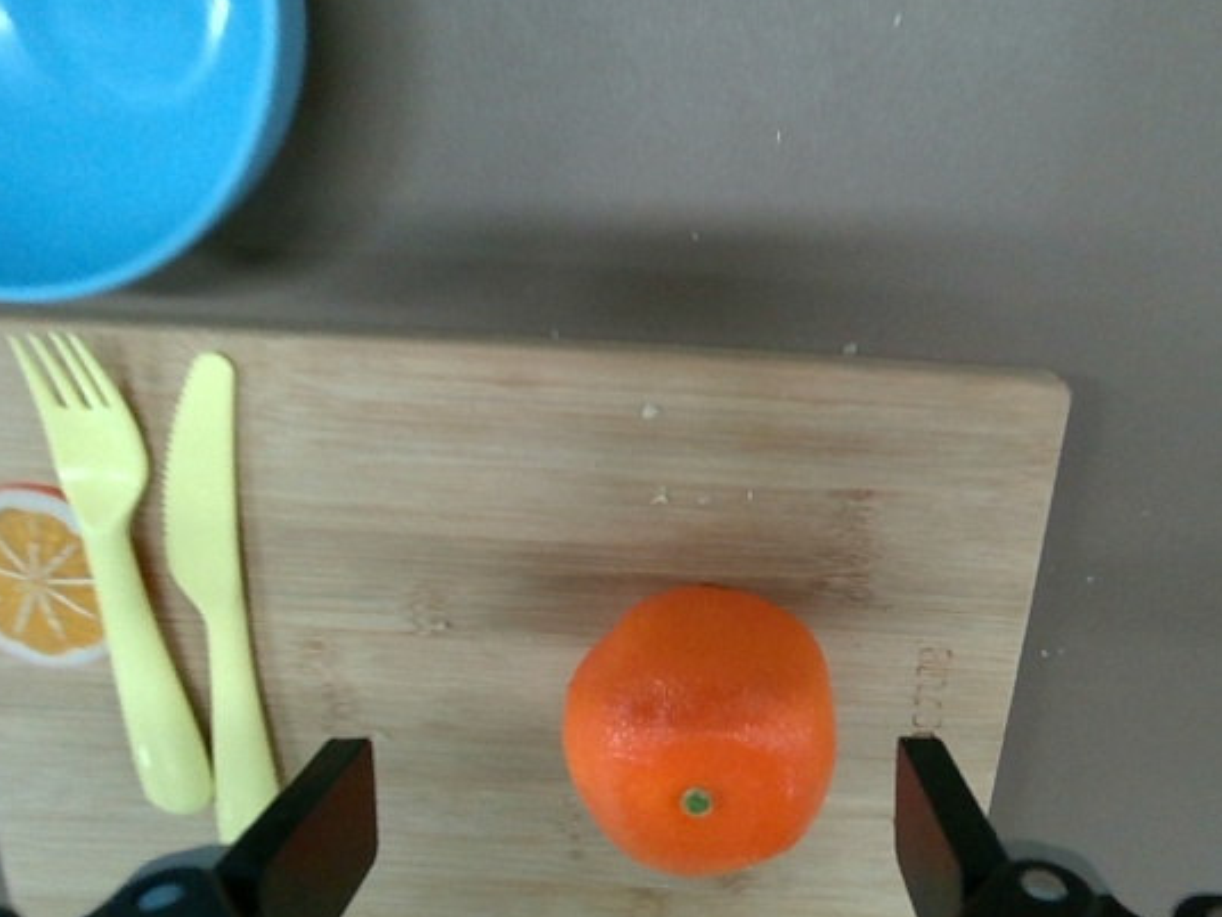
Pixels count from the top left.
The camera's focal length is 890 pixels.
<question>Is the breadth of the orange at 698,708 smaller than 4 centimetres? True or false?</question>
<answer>false</answer>
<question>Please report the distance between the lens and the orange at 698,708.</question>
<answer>approx. 8.4 inches</answer>
